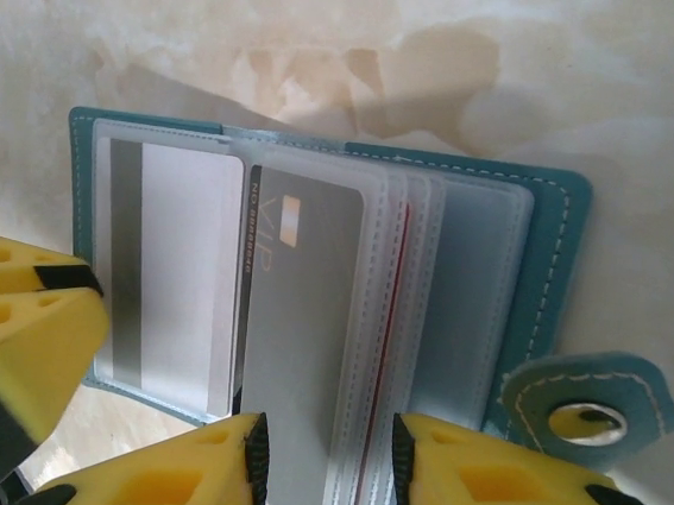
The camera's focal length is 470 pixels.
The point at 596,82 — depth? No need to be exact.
roughly 9 cm
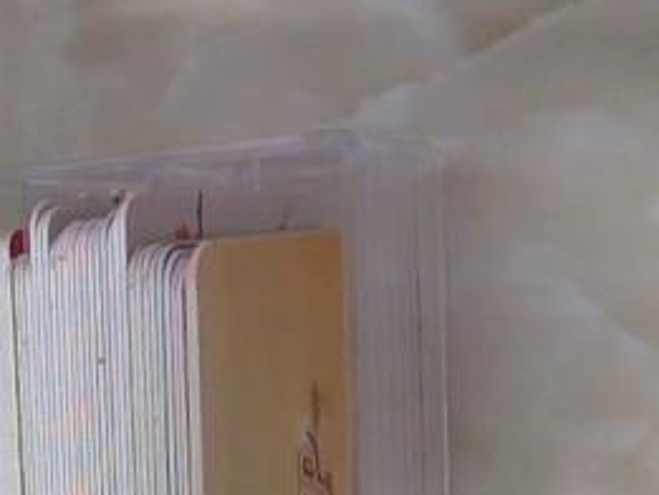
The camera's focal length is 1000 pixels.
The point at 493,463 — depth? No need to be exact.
roughly 18 cm
